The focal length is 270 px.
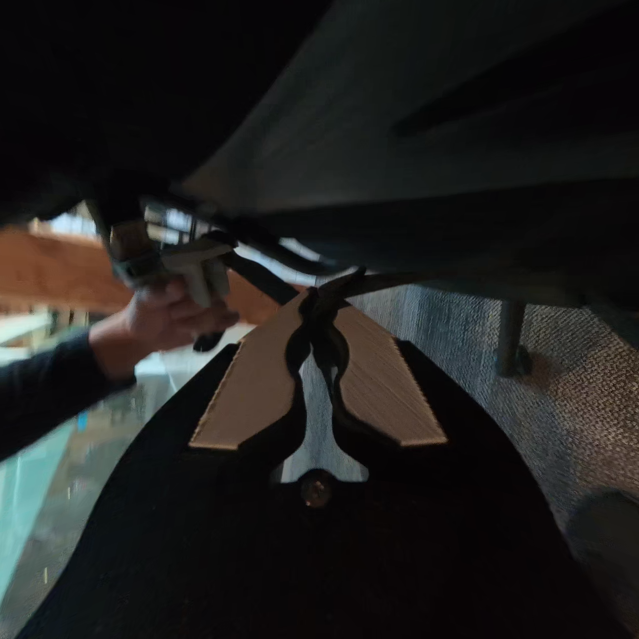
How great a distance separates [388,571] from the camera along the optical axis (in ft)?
0.137

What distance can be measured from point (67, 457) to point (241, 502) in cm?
520.4

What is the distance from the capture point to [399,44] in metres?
0.072

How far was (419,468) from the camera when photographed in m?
0.059

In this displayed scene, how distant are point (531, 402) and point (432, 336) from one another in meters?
0.243

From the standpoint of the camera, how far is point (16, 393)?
278mm

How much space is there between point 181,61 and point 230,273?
0.806 meters

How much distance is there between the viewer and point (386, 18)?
6.8 cm

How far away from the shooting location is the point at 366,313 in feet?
2.930

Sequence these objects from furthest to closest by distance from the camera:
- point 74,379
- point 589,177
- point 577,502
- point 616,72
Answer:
point 577,502
point 74,379
point 589,177
point 616,72

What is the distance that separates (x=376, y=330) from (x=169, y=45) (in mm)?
122

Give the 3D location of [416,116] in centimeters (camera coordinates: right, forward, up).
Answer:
(3.2, 9.0, 6.8)

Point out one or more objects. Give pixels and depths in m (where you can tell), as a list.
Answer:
- thin post [510, 338]: 0.459 m
- grey woven carpet [570, 397]: 0.474 m
- thin black cord [380, 277]
- broad dark slab [397, 145]: 0.105 m

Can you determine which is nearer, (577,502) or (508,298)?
(508,298)

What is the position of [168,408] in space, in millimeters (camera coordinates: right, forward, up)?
(-40, 72, -24)

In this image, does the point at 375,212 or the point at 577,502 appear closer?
the point at 375,212

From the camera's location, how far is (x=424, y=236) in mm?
183

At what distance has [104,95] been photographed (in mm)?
119
